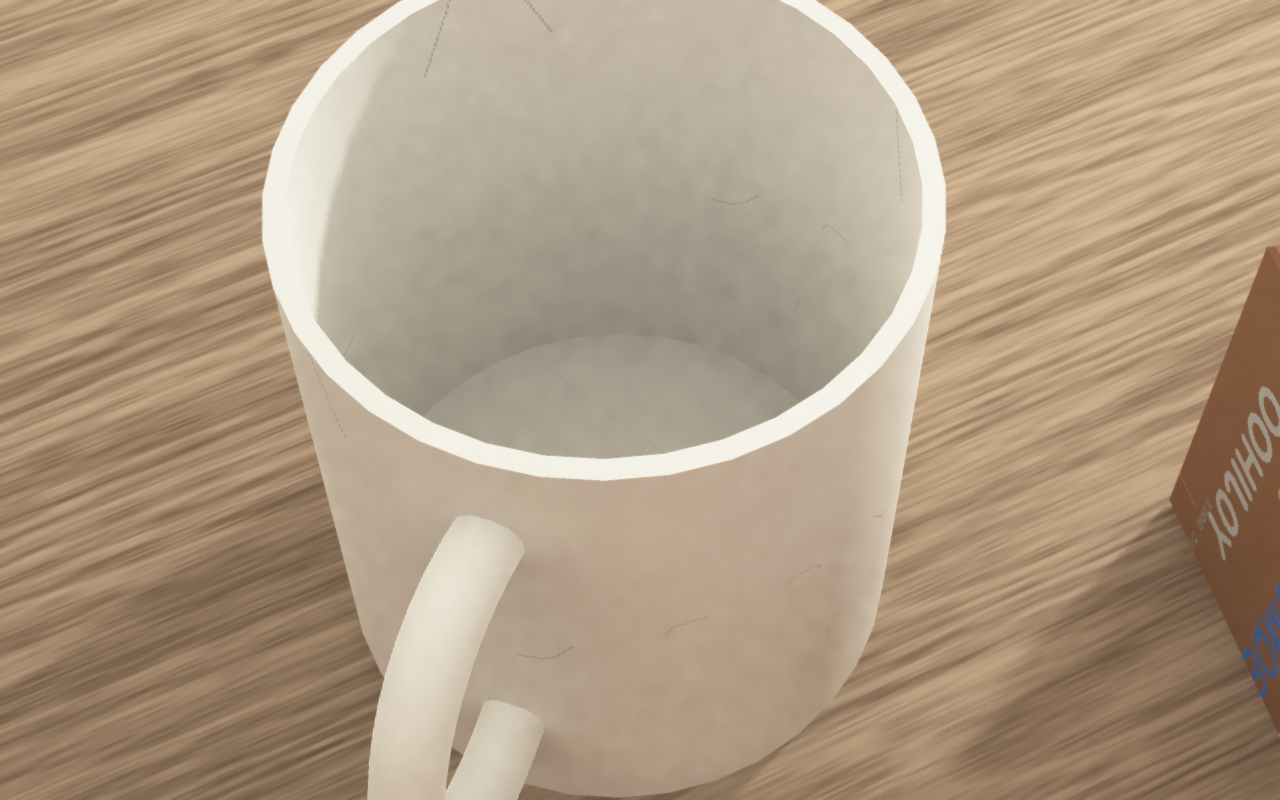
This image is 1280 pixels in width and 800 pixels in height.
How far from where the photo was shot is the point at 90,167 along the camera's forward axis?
0.403m

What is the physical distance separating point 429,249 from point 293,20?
110 millimetres

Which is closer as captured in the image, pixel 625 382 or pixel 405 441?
pixel 405 441

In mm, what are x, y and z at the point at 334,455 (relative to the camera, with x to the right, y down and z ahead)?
(-41, 7, 282)

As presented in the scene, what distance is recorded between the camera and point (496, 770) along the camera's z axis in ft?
0.996

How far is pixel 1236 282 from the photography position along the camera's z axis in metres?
0.385

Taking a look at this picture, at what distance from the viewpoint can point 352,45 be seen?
29.0 centimetres

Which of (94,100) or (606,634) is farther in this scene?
(94,100)

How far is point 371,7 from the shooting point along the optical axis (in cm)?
42.5

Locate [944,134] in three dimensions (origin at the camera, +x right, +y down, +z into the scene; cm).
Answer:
(5.9, -5.1, 40.5)

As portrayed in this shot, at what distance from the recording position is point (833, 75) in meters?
0.297

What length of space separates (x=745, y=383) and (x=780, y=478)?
0.108 m

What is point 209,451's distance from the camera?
0.367 meters

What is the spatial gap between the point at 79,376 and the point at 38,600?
45 mm

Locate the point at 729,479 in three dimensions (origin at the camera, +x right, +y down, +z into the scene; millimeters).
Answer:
(11, 10, 256)

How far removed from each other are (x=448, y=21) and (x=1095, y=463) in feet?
0.459

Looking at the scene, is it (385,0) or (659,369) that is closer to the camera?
(659,369)

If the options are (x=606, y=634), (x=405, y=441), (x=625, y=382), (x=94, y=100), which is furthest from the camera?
(x=94, y=100)

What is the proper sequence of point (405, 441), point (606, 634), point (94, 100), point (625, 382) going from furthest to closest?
point (94, 100) > point (625, 382) > point (606, 634) > point (405, 441)

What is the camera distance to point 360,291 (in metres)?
0.321

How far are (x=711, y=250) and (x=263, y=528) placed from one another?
90 millimetres

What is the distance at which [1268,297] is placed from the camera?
30.3 centimetres

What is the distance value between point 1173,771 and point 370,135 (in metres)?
0.159
